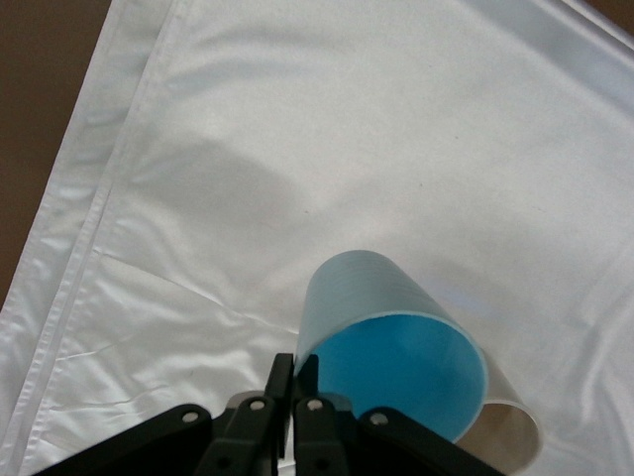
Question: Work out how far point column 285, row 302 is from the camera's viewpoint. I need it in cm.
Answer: That's 37.1 cm.

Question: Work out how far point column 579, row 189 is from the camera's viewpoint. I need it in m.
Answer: Estimated at 0.332 m.

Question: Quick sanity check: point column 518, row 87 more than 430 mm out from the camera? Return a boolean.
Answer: false

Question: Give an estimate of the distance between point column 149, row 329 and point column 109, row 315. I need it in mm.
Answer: Roughly 40 mm in a straight line.

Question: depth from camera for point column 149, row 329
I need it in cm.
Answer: 38.3 cm, roughly.

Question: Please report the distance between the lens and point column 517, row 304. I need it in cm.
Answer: 36.9 cm from the camera.

